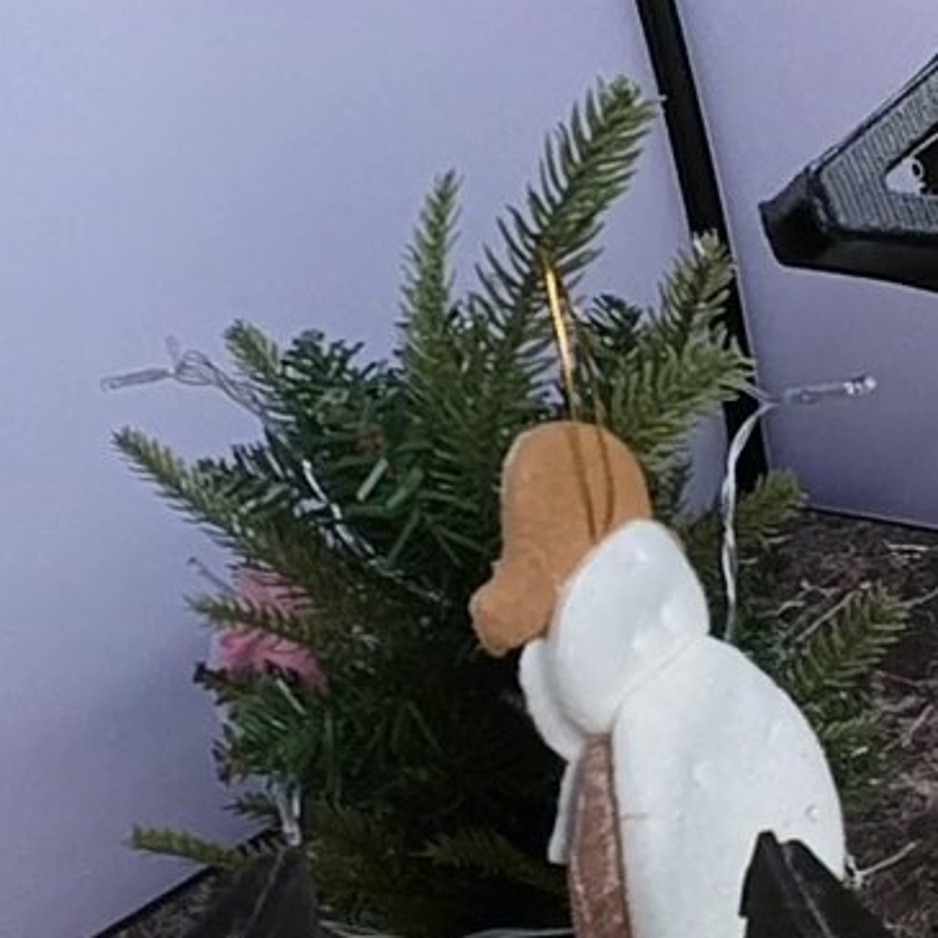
In the approach direction, what's the distance between the fingertips and the pink felt bow seen at x=283, y=654? Give it in cm. 13.1 cm
What lateral offset separates the pink felt bow seen at x=283, y=654 from the gripper's fingertips? Give it in cm. 6.8 cm left
